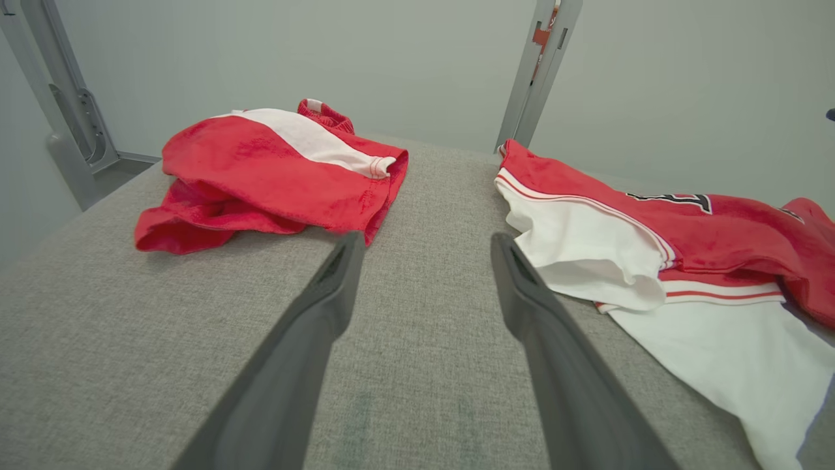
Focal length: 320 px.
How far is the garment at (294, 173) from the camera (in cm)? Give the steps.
Actual size: about 18.3 cm
Opposite edges: (177, 180), (407, 168)
Size in the image = sqrt((407 - 177)^2 + (180 - 168)^2) = 230 px
Depth = focal length * actual size / size in the image = 320 * 18.3 / 230 = 25.5 cm
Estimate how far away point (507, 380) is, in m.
0.166
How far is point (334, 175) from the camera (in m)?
0.266
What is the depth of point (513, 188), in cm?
28.1
